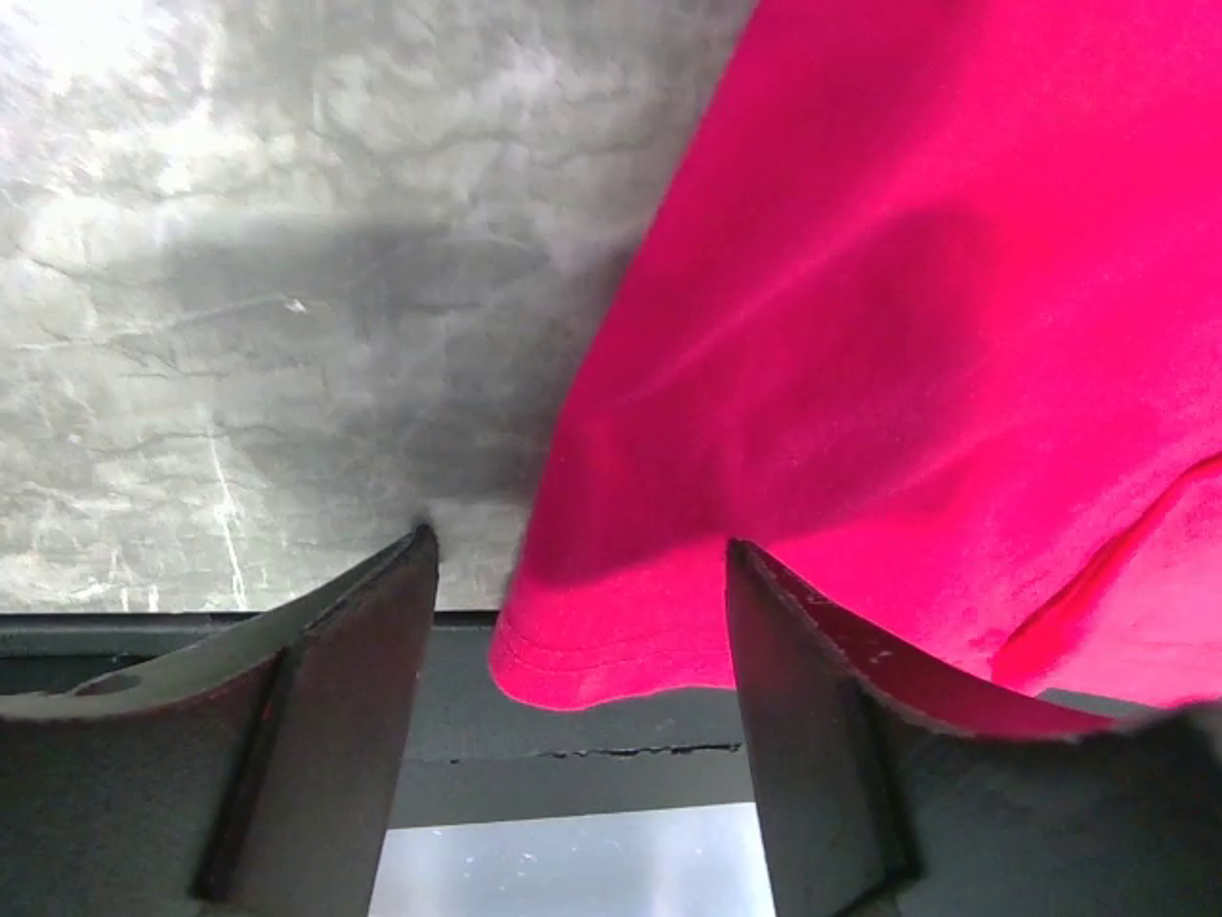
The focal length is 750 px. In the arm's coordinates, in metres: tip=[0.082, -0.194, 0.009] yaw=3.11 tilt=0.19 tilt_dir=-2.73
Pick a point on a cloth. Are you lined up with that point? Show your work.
Cloth: pixel (905, 352)
Spot straight below the gripper: (578, 552)
Offset right in the picture ≈ 0.055 m
Offset up in the picture ≈ 0.045 m
Picture right, in the arm's axes = (cos(yaw), sin(yaw)) = (cos(3.11), sin(3.11)) = (-1.000, 0.032)
Picture up, in the arm's axes = (-sin(yaw), cos(yaw)) = (-0.032, -1.000)
Move = offset right × picture right + offset up × picture up = 0.055 × (-1.000, 0.032) + 0.045 × (-0.032, -1.000) = (-0.056, -0.043) m
Goal = tip + move = (0.082, -0.194) + (-0.056, -0.043) = (0.026, -0.237) m
Distance to move = √((-0.056)² + (-0.043)²) = 0.071 m
Lined up (within 0.02 m)? 0.071 ≥ 0.02, so no
